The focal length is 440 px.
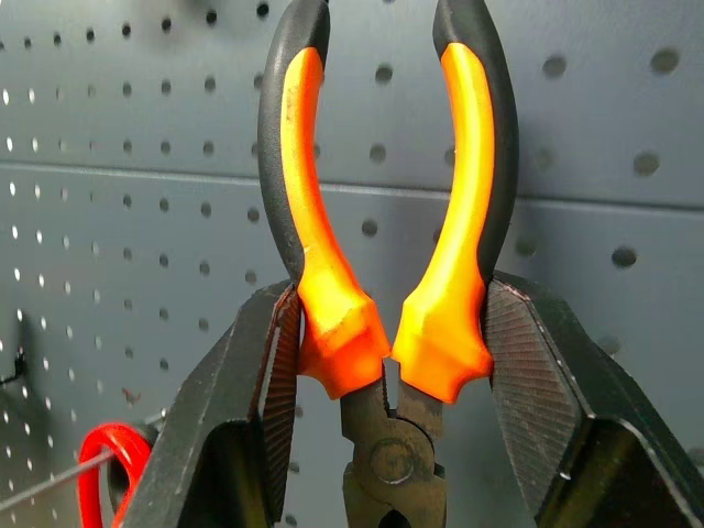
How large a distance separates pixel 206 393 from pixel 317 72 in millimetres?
67

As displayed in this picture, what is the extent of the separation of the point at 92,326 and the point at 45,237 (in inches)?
2.25

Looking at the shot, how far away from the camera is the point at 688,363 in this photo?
11.6cm

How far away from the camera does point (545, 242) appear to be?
4.99 inches

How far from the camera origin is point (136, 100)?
0.627 feet

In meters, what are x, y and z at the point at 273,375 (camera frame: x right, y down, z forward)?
(-0.012, 0.018, 0.070)

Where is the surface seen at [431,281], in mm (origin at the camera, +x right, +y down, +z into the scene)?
(17, 4, 85)

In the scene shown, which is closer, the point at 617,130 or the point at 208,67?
the point at 617,130

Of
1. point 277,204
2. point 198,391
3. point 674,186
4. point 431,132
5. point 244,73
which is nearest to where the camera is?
point 198,391

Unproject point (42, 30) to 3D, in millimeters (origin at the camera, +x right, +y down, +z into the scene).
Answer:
(-151, -116, 214)

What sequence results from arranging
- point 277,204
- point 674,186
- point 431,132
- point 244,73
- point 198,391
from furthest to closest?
point 244,73 → point 431,132 → point 674,186 → point 277,204 → point 198,391

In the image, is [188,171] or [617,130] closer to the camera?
[617,130]

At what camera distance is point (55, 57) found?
212 mm

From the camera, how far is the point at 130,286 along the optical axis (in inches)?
8.15

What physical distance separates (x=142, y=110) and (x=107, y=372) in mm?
134

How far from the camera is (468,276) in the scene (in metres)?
0.084

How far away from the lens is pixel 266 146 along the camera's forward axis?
0.088m

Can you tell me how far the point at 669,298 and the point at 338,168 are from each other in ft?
0.353

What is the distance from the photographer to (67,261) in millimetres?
226

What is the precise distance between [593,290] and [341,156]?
9.1cm

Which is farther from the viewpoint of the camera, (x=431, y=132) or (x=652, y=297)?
(x=431, y=132)

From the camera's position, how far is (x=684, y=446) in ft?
0.384
